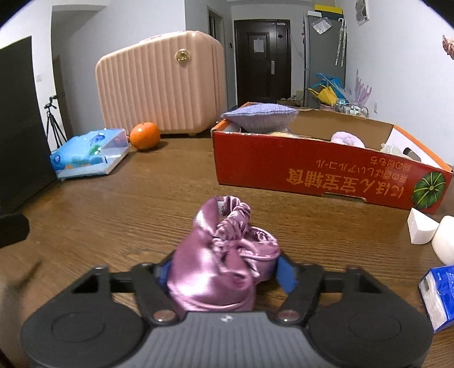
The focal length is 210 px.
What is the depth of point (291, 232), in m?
0.195
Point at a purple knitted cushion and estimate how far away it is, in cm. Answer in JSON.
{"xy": [260, 116], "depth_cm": 24.7}
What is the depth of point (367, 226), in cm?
19.2
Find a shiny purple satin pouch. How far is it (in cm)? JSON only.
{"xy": [221, 269], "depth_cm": 10.0}
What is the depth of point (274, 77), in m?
3.884
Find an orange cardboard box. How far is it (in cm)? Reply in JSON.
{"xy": [312, 170], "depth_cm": 22.2}
